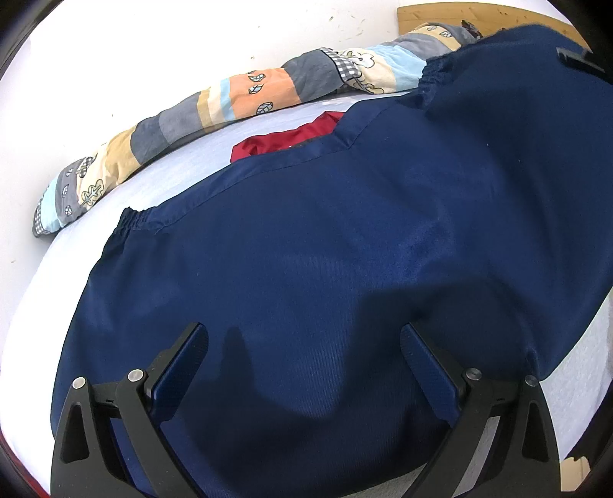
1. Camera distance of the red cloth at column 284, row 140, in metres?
0.289 metres
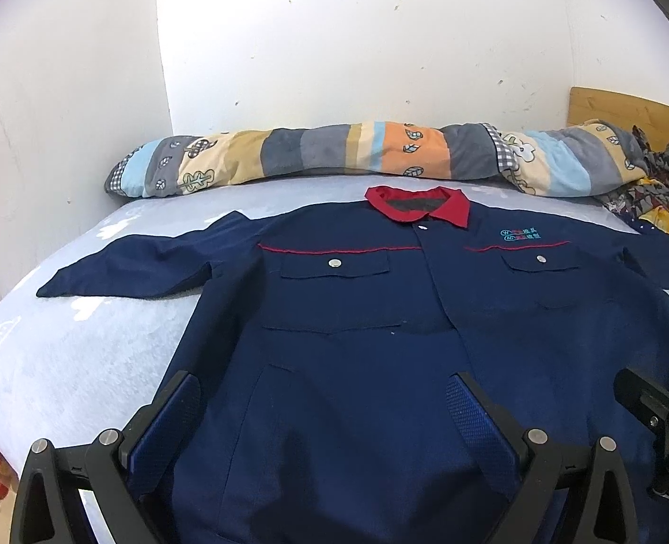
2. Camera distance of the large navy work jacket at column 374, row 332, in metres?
0.240 metres
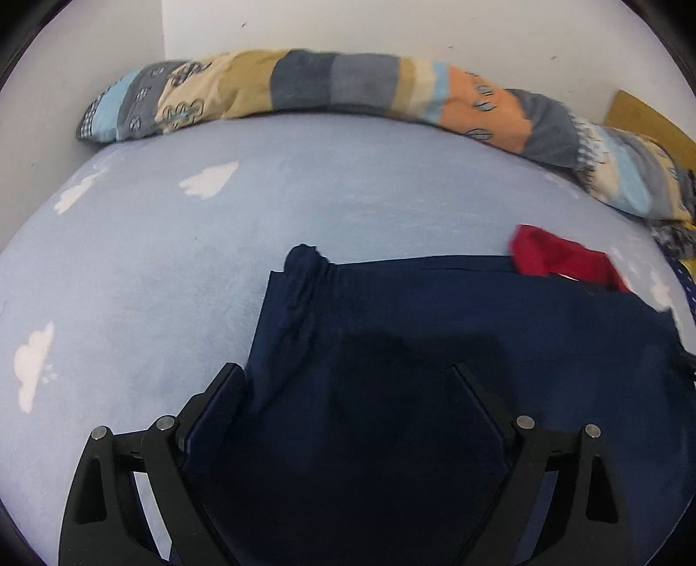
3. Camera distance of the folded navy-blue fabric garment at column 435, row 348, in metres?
0.132 metres
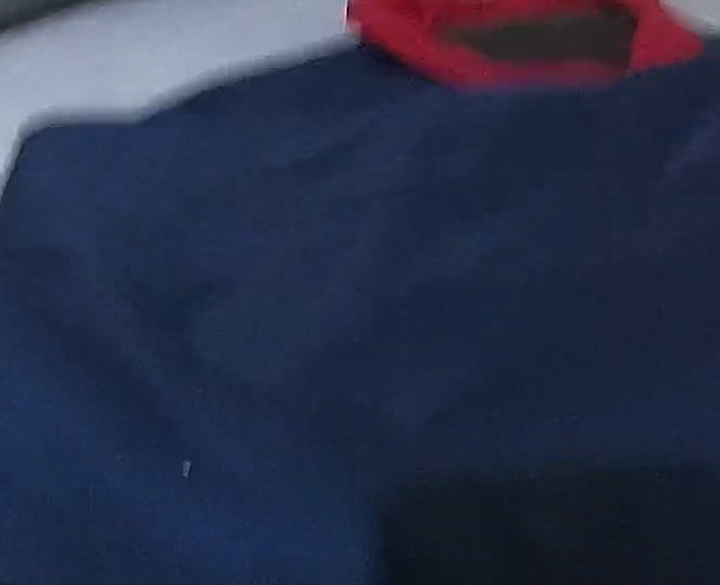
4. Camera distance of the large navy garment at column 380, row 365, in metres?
0.145 metres
